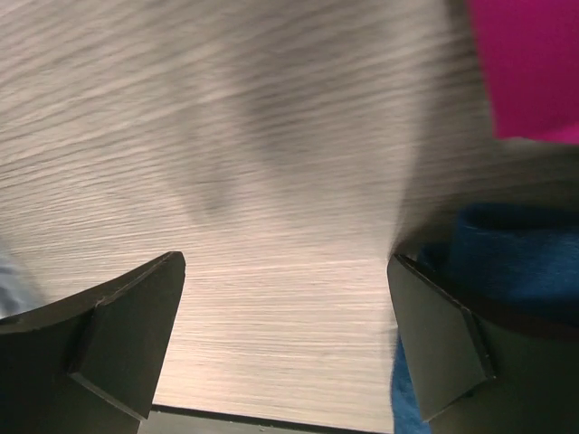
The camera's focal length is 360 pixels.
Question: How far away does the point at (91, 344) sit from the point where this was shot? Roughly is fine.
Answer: 8 centimeters

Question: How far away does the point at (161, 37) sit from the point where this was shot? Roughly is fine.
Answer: 11 centimeters

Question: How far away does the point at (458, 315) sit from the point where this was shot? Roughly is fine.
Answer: 9 centimeters

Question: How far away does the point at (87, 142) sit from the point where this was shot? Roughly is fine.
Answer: 15 centimeters

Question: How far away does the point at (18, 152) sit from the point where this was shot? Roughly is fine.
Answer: 16 centimeters

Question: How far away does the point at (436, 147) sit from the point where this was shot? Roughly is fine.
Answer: 12 centimeters

